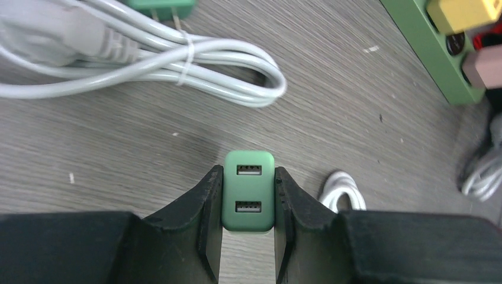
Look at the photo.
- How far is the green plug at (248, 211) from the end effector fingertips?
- My estimate: 0.032 m.
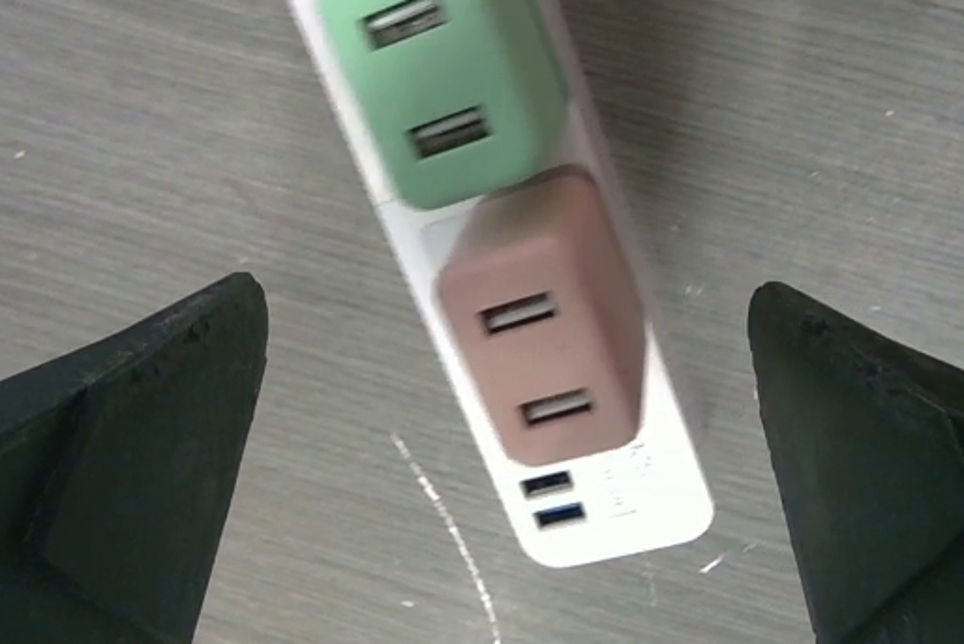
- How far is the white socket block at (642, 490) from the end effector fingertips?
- My estimate: 0.071 m.
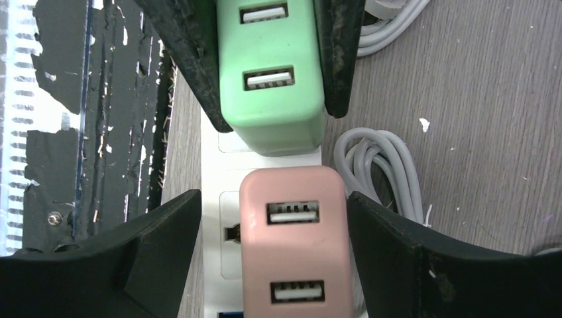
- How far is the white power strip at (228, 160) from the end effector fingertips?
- My estimate: 0.043 m.
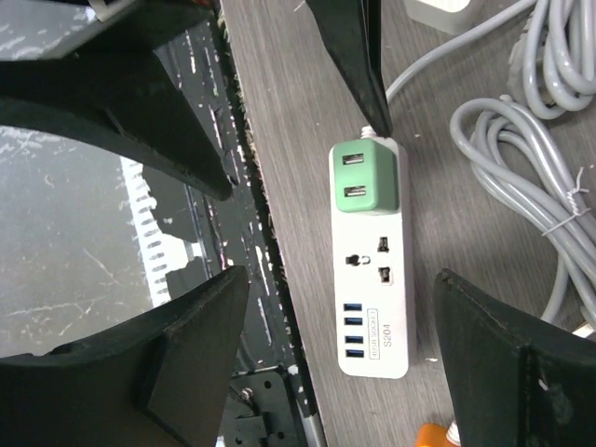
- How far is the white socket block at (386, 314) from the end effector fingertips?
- My estimate: 0.123 m.
